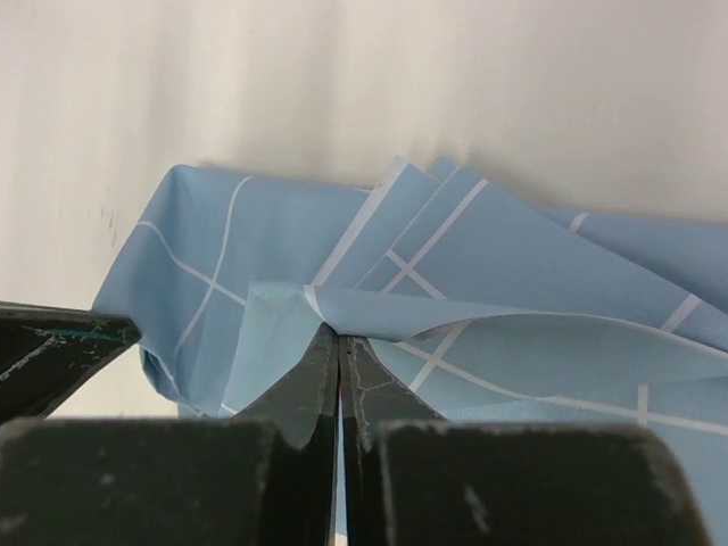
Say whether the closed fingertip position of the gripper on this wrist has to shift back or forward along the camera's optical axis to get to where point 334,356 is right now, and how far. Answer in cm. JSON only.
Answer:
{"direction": "back", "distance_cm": 3.8}

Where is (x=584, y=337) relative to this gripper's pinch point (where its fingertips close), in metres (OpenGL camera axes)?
(0.082, -0.005, -0.021)

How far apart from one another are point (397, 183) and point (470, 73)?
0.06 metres

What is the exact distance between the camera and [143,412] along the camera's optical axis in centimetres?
33.5

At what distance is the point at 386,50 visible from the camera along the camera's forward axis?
0.794 feet

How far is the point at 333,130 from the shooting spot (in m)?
0.26

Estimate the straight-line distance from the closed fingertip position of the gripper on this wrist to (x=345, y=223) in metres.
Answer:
0.09

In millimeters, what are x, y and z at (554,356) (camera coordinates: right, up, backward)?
(67, -29, -175)

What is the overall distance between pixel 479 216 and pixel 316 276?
0.08 metres

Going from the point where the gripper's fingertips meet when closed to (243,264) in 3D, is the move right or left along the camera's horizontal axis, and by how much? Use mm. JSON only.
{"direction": "left", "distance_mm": 58}

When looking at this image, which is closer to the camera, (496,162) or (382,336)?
(382,336)

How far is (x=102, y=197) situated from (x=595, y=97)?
343mm

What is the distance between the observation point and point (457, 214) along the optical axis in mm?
204

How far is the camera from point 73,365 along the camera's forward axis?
209 mm

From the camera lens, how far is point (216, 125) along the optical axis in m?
0.31

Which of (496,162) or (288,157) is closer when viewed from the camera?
(496,162)

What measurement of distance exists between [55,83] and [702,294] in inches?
19.46

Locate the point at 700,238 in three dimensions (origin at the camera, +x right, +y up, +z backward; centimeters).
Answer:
(11.1, 1.1, -16.6)

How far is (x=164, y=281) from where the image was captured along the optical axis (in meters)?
0.27

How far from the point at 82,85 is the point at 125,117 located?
7.6 cm

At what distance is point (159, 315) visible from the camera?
0.26 metres

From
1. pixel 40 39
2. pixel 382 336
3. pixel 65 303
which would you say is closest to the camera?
pixel 382 336

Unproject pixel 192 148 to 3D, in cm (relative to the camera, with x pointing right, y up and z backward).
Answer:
(-11.2, 8.1, -31.7)

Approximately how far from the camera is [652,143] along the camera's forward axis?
18.1 cm

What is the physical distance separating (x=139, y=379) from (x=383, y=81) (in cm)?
25.7

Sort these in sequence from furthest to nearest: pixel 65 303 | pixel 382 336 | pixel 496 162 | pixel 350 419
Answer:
pixel 65 303 > pixel 496 162 > pixel 382 336 > pixel 350 419

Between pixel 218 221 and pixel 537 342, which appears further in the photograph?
pixel 218 221
